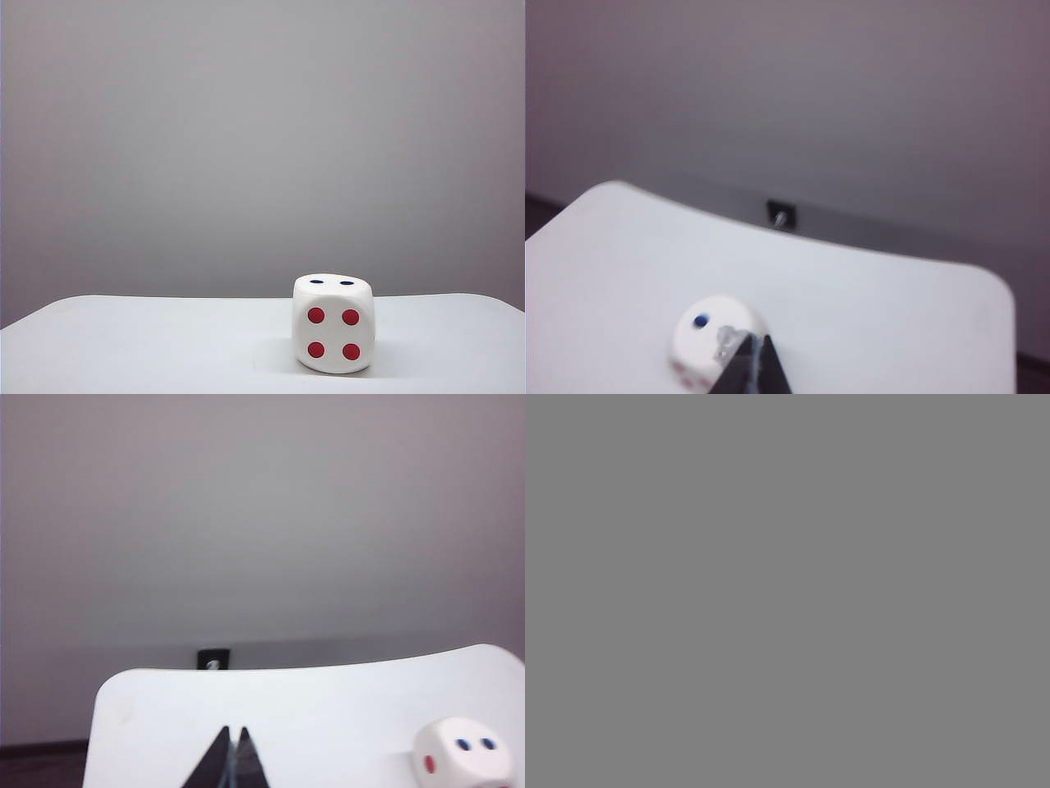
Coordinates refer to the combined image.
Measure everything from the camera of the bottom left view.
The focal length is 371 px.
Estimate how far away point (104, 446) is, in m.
0.655
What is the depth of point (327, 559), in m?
0.901
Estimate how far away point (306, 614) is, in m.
0.996
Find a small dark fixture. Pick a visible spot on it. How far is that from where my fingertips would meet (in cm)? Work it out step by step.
Where the fingertips would meet: pixel (233, 741), depth ≈ 9.5 cm
Small dark fixture: pixel (214, 658), depth ≈ 102.9 cm
Ahead = object depth - fingertip depth = 102.9 - 9.5 = 93.4 cm
Right of the fingertips ≈ -14.3 cm
Down from the fingertips ≈ 14.7 cm
Straight-line distance = √(ahead² + right² + down²) = √(93.4² + (-14.3)² + 14.7²) = 95.6 cm
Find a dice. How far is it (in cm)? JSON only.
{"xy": [461, 758], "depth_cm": 40.4}
